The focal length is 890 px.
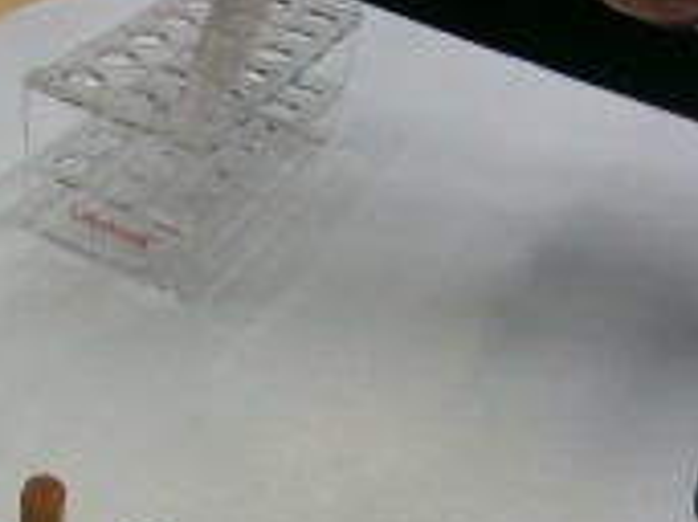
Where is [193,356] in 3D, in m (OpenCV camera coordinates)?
(-0.059, 0.036, 0.331)

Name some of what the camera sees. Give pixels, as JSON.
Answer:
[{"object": "clear plastic rack", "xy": [197, 136]}]

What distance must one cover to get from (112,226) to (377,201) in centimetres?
14.3

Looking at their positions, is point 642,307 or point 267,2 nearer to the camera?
point 267,2

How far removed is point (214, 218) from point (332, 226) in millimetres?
73

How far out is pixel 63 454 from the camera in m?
0.28

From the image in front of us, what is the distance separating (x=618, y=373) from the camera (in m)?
0.38

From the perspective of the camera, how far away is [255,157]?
0.38 m

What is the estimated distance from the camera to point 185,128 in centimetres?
29.2

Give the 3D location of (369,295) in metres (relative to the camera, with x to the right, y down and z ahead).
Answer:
(0.007, 0.015, 0.382)

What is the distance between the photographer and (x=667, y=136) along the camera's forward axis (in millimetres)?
555

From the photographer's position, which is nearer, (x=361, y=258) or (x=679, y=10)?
(x=679, y=10)

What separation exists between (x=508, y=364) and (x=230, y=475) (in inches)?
5.11

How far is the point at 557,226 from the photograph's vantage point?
456 mm

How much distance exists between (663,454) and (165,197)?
0.682 feet

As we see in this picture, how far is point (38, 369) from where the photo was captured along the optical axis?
1.008 feet

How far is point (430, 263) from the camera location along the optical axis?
411 mm
